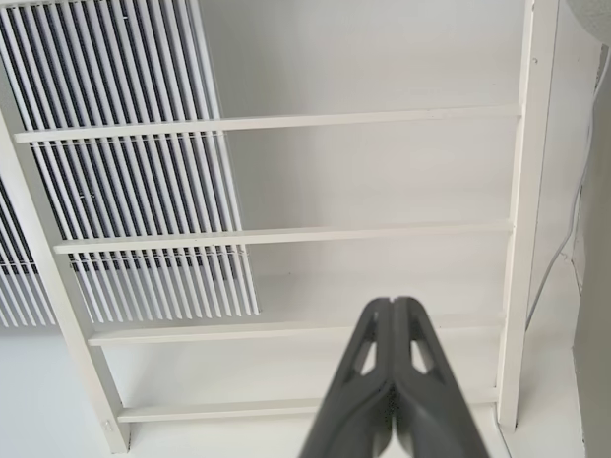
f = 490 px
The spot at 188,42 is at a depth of 77 cm.
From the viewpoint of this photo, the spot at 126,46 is 79 cm away.
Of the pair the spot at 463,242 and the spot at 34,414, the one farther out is the spot at 34,414.
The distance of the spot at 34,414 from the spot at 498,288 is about 100 cm.
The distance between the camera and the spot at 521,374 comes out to 98 cm.
